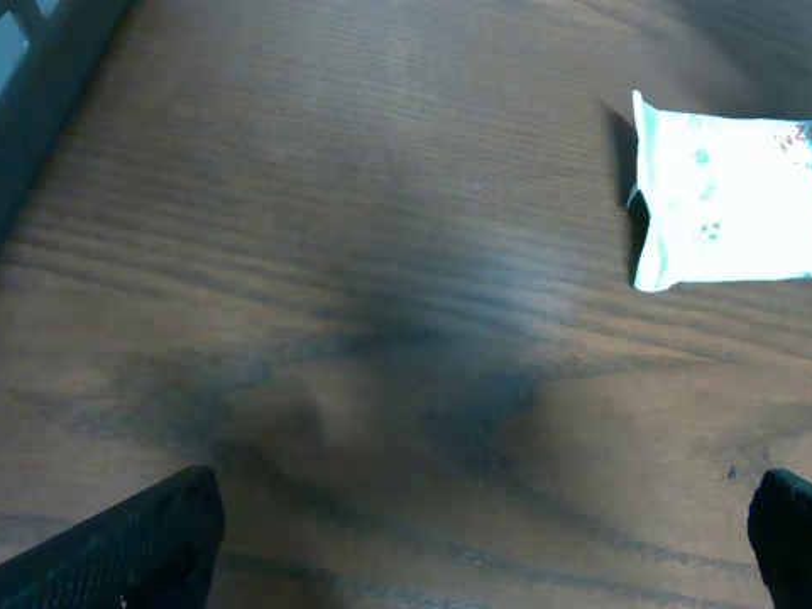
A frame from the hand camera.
Query: I need to center on the packet at <755, 186>. Shift left or right? Reply in plain English.
Result: Pretty sure it's right.
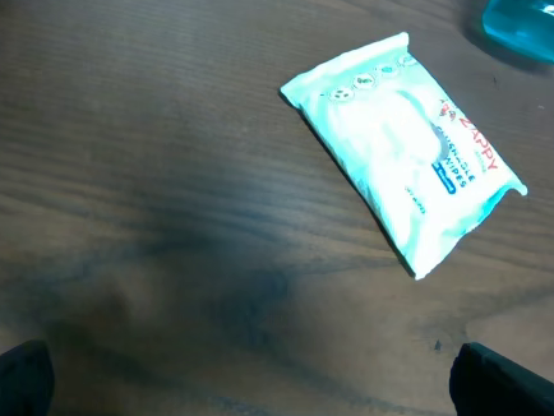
Query: I need to center on the teal packet at <432, 178>. Shift left or right? Reply in plain English.
Result: Pretty sure it's right.
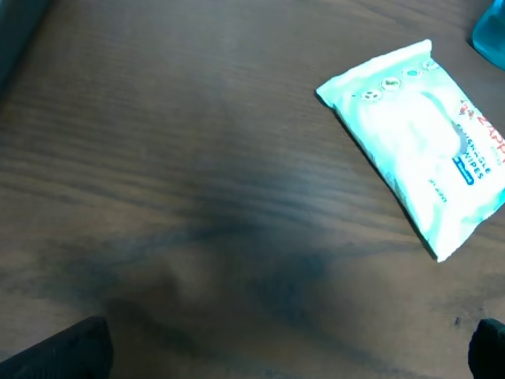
Query: I need to center on the teal packet at <450, 167>. Shift left or right? Reply in plain English.
Result: Pretty sure it's right.
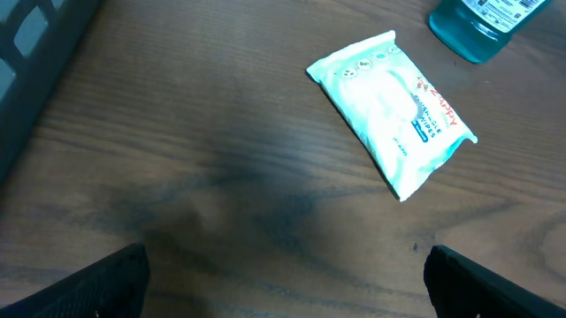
Query: I need to center on the teal packet at <409, 128>. Shift left or right? Reply in plain English.
Result: Pretty sure it's right.
